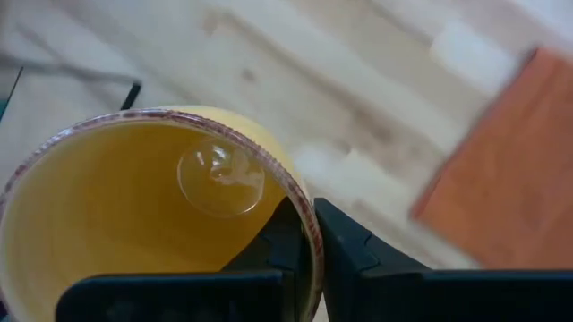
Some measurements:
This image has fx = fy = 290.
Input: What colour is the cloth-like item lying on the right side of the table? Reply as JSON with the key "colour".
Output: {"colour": "orange-brown"}
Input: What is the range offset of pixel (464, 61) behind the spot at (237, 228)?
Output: 164 mm
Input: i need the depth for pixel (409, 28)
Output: 324 mm
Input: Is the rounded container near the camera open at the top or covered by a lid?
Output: It is open at the top, with no lid on it.
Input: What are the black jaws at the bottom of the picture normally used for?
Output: They are normally used for gripping and holding objects.
